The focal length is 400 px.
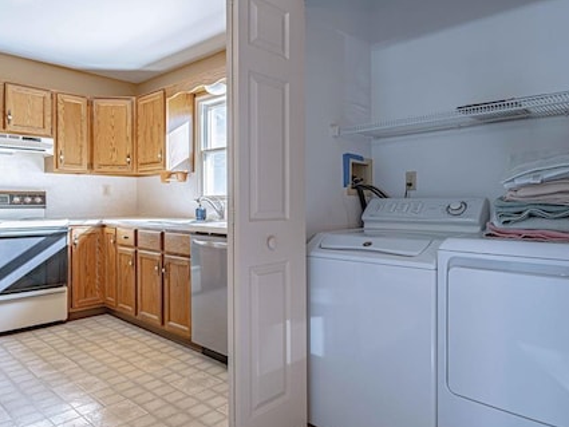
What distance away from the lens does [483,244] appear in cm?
133

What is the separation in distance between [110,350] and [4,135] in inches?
81.8

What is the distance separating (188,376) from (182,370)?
126 mm

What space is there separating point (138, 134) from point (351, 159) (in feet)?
9.40

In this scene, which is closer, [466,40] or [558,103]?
[558,103]

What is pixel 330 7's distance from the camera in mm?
2131

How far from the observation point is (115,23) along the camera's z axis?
10.9ft

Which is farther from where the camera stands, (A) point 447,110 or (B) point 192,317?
(B) point 192,317

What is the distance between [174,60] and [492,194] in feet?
10.9

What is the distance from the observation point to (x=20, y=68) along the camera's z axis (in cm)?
414

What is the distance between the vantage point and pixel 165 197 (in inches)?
177

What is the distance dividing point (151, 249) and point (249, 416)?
2050 mm

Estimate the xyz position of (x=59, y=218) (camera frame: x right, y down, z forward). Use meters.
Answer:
(-2.20, 0.06, 4.31)

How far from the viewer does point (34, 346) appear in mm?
3285

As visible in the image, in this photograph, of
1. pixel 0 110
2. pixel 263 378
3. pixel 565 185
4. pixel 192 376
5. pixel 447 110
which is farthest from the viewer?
pixel 0 110

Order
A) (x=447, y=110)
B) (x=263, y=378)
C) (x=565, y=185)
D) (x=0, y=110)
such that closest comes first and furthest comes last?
(x=565, y=185)
(x=263, y=378)
(x=447, y=110)
(x=0, y=110)

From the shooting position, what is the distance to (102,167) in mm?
4372

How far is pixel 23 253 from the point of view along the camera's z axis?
362 cm

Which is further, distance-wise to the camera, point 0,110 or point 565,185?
point 0,110

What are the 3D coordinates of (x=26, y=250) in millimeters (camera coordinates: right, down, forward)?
(-2120, 314, 3636)

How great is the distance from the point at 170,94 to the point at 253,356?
10.0ft

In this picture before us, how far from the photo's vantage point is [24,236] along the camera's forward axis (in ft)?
11.9

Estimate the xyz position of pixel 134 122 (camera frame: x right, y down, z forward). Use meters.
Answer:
(-1.52, -0.94, 4.40)
